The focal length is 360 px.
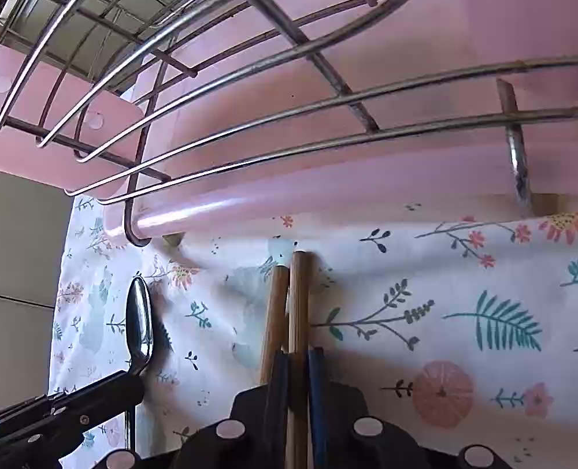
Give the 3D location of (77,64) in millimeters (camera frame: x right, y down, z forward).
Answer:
(-665, -556, 891)

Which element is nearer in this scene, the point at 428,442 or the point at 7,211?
the point at 428,442

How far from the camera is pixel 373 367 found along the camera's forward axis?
11.5 centimetres

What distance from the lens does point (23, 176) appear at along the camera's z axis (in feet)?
0.486

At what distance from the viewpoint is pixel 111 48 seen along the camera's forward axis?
86.0 cm

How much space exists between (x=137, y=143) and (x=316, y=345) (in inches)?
5.51

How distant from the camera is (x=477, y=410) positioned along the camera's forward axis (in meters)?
0.090

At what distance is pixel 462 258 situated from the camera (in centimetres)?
10.8

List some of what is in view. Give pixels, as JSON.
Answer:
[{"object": "wire rack", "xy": [198, 23]}]

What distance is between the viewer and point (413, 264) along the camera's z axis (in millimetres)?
117

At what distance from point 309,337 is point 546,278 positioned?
8.8 cm

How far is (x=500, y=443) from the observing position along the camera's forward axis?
82 mm

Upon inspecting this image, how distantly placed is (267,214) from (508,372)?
10.3cm

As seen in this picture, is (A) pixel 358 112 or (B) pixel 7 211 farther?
(B) pixel 7 211

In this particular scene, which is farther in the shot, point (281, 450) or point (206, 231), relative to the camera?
point (206, 231)

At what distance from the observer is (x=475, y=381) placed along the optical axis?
94mm

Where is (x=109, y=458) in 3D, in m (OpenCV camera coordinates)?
(-0.043, 0.051, 0.063)

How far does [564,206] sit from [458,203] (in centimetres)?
3.9
